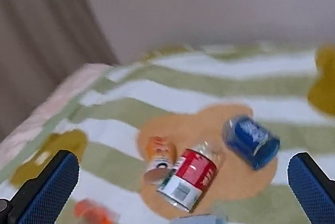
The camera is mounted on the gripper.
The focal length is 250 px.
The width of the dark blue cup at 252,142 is 2.4 in.
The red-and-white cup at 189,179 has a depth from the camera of 14.2 in.
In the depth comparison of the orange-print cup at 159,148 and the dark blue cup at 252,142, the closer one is the dark blue cup.
